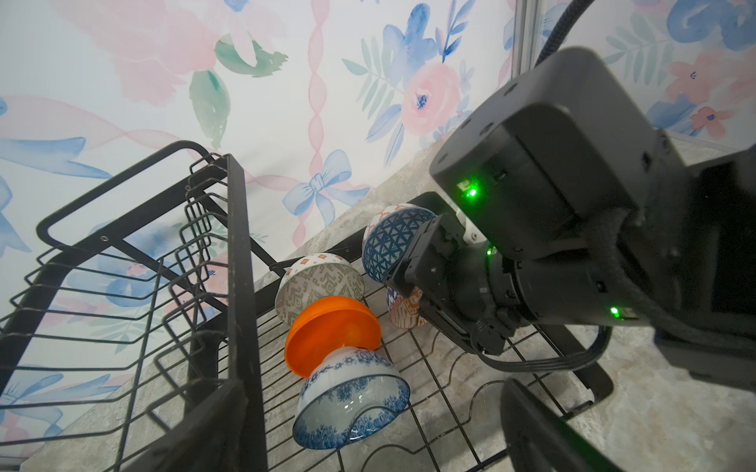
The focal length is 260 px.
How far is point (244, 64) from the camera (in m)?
0.349
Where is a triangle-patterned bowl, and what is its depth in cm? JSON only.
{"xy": [389, 240], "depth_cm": 31.4}
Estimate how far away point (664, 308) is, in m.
0.093
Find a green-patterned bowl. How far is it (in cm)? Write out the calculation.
Pixel: (319, 286)
Edges: (275, 299), (356, 270)
Span in pixels = √((356 − 275)² + (299 − 270)²) = 86 px
Real span ≈ 10.5 cm
Depth = focal length × real span / span in pixels = 260 × 10.5 / 86 = 31.7 cm
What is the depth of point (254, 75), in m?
0.361
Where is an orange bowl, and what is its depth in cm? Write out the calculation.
Pixel: (331, 331)
Edges: (284, 350), (373, 314)
Span in pixels = √((373 − 284)² + (350 − 314)²) = 96 px
Real span ≈ 10.2 cm
Depth = focal length × real span / span in pixels = 260 × 10.2 / 96 = 27.6 cm
